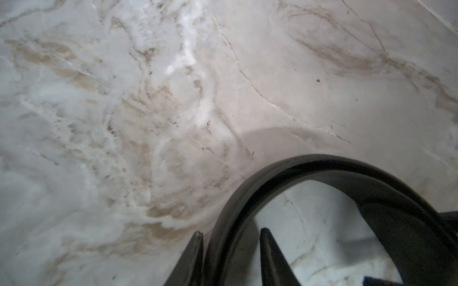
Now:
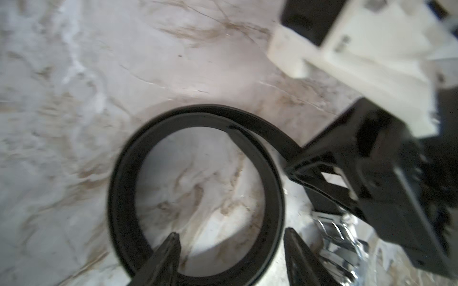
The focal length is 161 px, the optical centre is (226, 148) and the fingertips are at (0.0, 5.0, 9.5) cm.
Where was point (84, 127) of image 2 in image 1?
[175, 141]
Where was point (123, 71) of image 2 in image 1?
[242, 80]
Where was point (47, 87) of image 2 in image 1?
[144, 72]
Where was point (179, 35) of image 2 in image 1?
[321, 54]
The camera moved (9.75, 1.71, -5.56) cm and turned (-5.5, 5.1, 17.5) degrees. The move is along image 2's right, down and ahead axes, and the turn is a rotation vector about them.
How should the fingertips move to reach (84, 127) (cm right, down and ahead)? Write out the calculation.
Same point in image 1: (175, 141)
Lens distortion: small
Without the rotation = (175, 141) rotated by (5.5, -5.1, -17.5) degrees = (157, 144)
Disparity in x = 157 - 84 = 73 px
Pixels from centre = 157 - 226 = -69 px
Depth = (focal length * move right - pixels from centre * move ahead) / disparity = (161 * 9.75 - (-69) * (-5.56)) / 73 = (1569.75 - 383.64) / 73 = 1186.11 / 73 = 16.2 cm
Right of the camera = (x - centre x) * depth / focal length = (84 - 226) * 16.2 / 161 = -14.3 cm
Down from the camera = (y - centre y) * depth / focal length = (127 - 148) * 16.2 / 161 = -2.1 cm
From the fingertips = (right, down, depth) - fingertips = (-14.3, -2.1, 16.2) - (0.0, 5.0, 9.5) = (-14.3, -7.1, 6.7) cm
Between the fingers? no
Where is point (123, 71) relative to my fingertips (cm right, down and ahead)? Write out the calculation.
Same point in image 1: (242, 80)
Lens distortion: small
Without the rotation = (242, 80) rotated by (5.5, -5.1, -17.5) degrees = (204, 62)
Disparity in x = 204 - 123 = 81 px
Pixels from centre = 204 - 226 = -22 px
Depth = (focal length * move right - pixels from centre * move ahead) / disparity = (161 * 9.75 - (-22) * (-5.56)) / 81 = (1569.75 - 122.32) / 81 = 1447.43 / 81 = 17.9 cm
Right of the camera ~ -11.4 cm
Down from the camera ~ -8.0 cm
From the fingertips = (right, down, depth) - fingertips = (-11.4, -8.0, 17.9) - (0.0, 5.0, 9.5) = (-11.4, -13.0, 8.4) cm
Between the fingers? no
